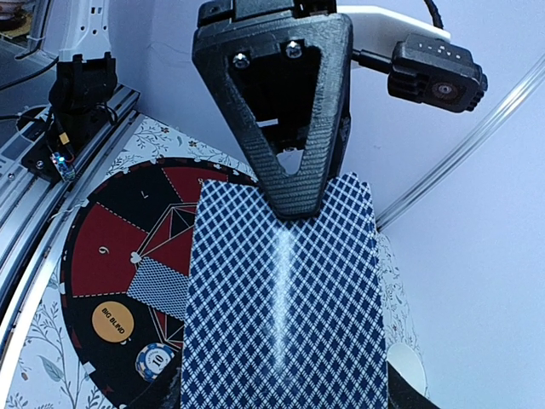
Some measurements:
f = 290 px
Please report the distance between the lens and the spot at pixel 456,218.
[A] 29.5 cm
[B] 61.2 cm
[B]
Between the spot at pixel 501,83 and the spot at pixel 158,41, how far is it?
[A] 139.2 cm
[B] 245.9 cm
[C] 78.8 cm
[C]
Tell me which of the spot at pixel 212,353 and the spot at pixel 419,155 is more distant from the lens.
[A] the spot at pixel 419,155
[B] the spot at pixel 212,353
[A]
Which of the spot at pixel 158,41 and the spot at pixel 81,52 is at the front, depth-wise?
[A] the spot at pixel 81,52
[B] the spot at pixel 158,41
[A]
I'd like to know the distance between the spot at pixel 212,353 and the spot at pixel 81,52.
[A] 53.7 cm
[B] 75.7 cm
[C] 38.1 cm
[C]
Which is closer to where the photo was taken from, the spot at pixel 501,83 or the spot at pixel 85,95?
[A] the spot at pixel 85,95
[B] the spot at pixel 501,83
[A]
